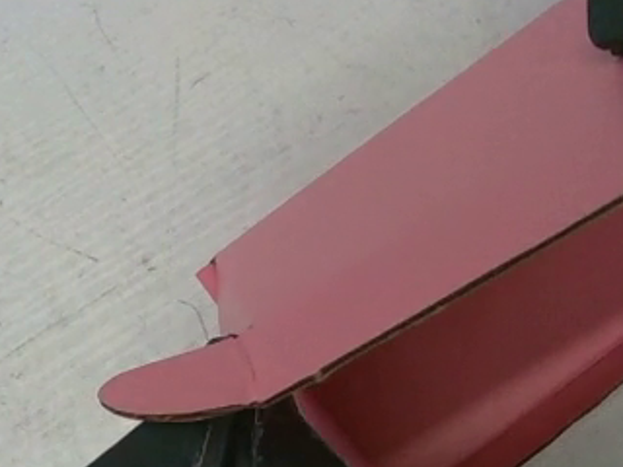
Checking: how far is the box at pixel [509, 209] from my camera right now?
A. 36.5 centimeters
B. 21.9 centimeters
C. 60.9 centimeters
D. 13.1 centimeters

D. 13.1 centimeters

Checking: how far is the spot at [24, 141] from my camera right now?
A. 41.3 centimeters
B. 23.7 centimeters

B. 23.7 centimeters

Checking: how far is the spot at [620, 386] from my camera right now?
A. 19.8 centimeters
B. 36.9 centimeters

A. 19.8 centimeters

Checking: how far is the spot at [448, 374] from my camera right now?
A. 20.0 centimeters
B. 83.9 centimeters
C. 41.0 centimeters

A. 20.0 centimeters

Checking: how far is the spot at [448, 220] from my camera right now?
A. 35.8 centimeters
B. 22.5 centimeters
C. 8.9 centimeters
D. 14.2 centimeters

D. 14.2 centimeters

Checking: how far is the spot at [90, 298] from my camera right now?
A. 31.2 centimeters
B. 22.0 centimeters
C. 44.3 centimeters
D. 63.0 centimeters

B. 22.0 centimeters

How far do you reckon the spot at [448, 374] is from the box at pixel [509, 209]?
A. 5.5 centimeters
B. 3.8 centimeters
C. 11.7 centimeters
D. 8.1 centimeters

D. 8.1 centimeters

